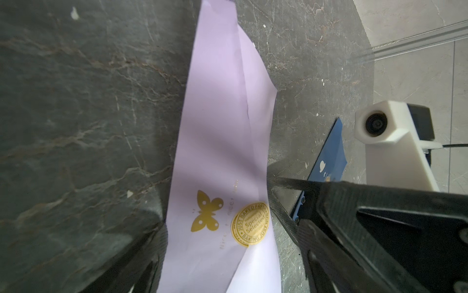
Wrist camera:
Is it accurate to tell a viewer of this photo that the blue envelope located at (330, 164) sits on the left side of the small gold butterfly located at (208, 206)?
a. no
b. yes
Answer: a
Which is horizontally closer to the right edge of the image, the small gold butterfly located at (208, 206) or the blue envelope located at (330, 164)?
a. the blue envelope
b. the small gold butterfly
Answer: a
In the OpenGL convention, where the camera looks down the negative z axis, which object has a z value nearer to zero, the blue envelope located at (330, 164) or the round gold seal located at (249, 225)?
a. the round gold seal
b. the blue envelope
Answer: a
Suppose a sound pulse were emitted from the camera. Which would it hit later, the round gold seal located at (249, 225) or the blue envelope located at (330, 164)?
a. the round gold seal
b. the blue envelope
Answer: b
